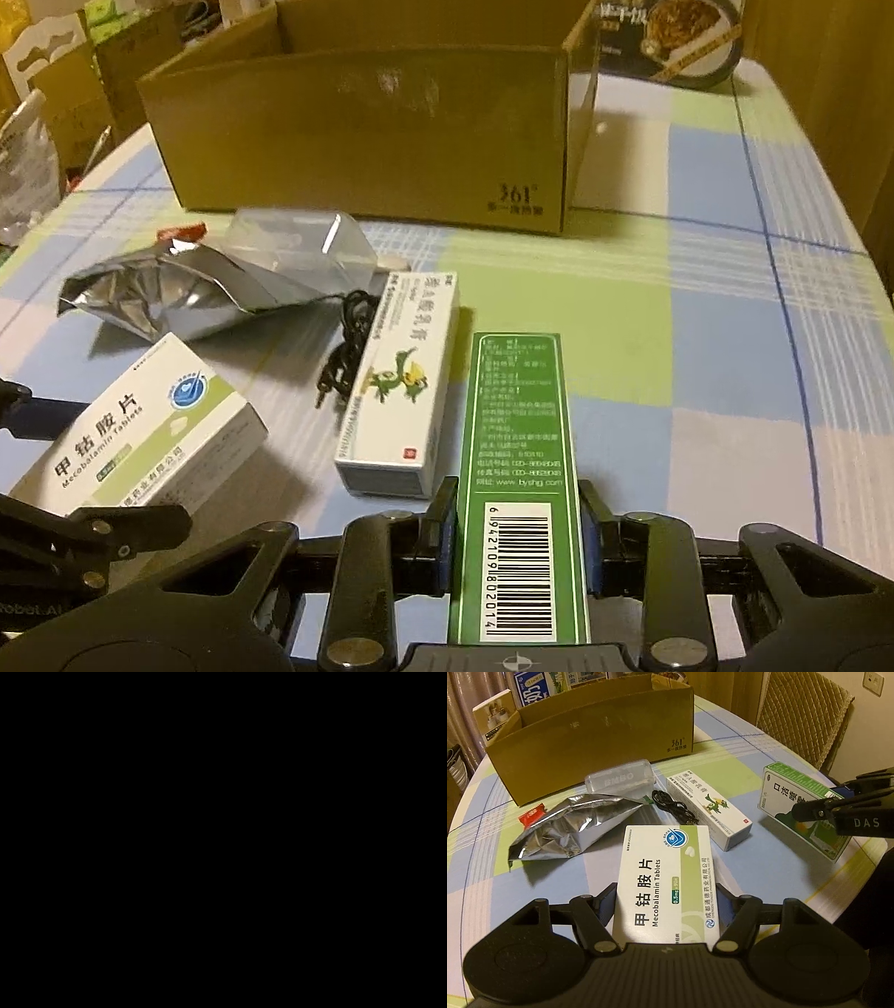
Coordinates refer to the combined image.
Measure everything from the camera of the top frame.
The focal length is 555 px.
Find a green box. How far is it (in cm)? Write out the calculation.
Position in the image: (522, 484)
Edges: (458, 489), (578, 489)
Apparent span = 578 - 458 = 120 px
True span ≈ 2.7 cm
Distance from the camera = focal length * true span / apparent span = 555 * 2.7 / 120 = 12.5 cm
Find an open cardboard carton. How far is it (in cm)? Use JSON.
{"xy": [371, 144], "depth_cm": 33.1}
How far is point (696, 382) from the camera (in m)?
0.28
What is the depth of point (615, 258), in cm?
34.7
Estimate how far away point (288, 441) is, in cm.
25.2
